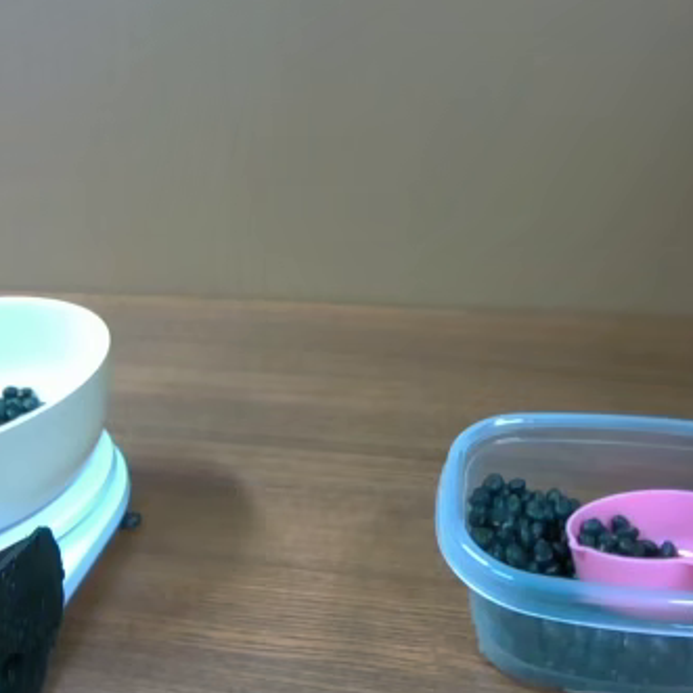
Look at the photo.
The gripper needs to line up with the pink scoop; what side-to-side move does that take in metres? Just the number. Count left as positive.
-0.136

Tell me the along-axis distance from the gripper's tips to the pink scoop. Measure in metres. Just the number.
0.177

